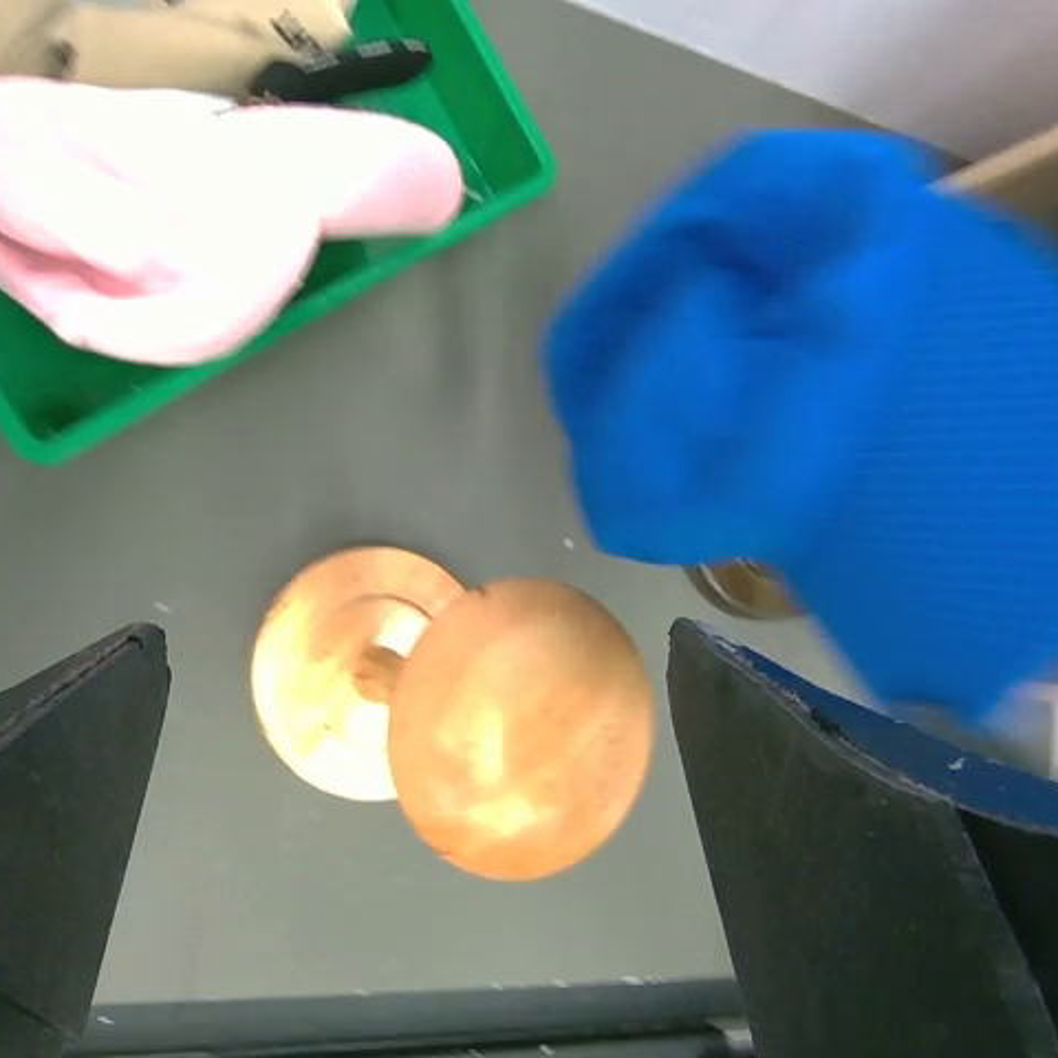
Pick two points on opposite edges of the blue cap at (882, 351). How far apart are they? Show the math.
Physical size ≈ 11.3 cm
Edges: (769, 562), (965, 199)
Apparent size = √((965 - 769)² + (562 - 199)²) = 413 px
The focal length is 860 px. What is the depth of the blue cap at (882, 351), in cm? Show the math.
Depth = focal length · physical size / apparent size = 860 · 11.3 / 413 = 23.5 cm
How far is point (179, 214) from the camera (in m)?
0.381
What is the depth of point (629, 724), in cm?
34.8
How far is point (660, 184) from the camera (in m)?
0.651
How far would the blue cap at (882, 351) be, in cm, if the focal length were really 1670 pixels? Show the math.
Depth = focal length · physical size / apparent size = 1670 · 11.3 / 413 = 45.7 cm
